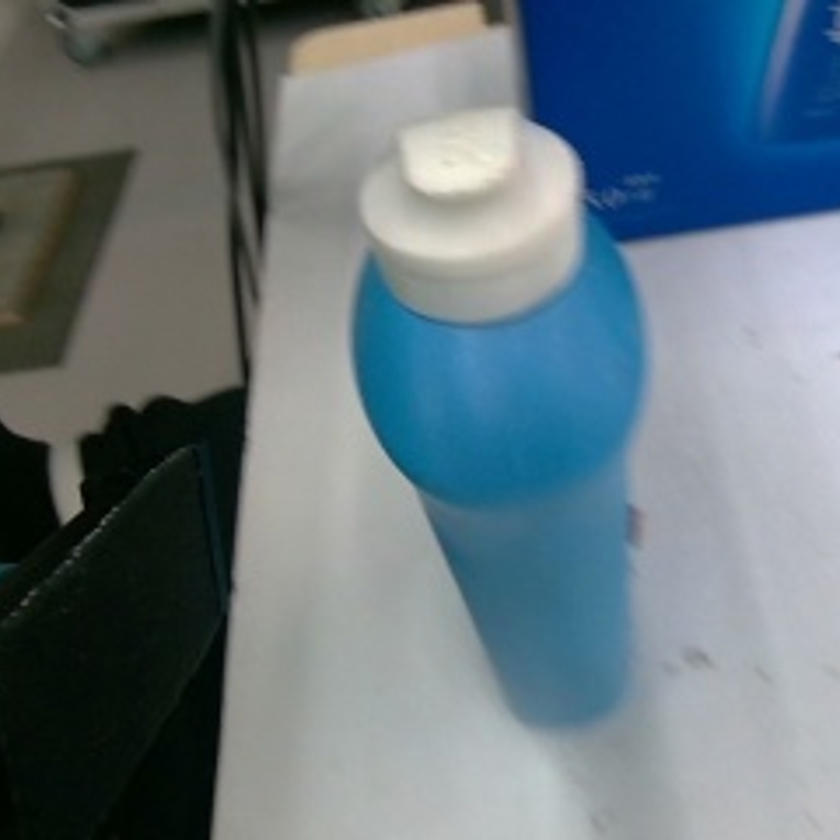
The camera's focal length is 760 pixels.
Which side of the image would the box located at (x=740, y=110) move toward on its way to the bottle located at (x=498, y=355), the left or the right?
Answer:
Left
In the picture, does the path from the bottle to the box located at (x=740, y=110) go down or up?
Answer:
Up
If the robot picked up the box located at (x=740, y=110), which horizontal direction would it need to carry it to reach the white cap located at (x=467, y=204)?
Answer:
Left
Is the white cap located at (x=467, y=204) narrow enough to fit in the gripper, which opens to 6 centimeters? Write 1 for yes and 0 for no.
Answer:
1
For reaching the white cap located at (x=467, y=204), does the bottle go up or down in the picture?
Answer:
Up
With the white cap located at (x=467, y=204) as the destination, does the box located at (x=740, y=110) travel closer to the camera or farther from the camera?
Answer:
Closer
